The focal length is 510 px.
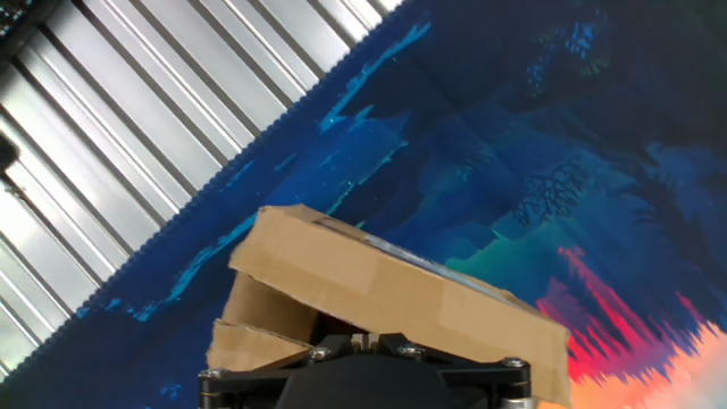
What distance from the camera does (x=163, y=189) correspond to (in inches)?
18.48

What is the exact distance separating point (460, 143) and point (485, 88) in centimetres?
5.5

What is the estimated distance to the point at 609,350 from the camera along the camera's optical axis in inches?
18.25

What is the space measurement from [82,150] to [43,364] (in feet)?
0.650

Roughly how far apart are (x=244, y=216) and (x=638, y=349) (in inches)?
14.77

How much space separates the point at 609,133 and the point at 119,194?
447 mm

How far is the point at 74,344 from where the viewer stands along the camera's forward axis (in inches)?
18.45

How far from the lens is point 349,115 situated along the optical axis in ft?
1.531

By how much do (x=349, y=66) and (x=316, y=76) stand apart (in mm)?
31

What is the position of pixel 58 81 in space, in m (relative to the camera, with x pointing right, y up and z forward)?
(-0.284, 0.120, 0.472)

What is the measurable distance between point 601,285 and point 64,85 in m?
0.521

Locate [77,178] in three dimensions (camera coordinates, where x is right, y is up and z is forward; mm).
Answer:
(-265, 30, 471)

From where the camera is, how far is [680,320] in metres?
0.463

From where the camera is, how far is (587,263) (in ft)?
1.520

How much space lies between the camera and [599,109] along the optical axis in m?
0.463

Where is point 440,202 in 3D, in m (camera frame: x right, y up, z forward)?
(0.066, 0.008, 0.465)

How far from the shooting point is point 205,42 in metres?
0.470

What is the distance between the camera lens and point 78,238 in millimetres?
470
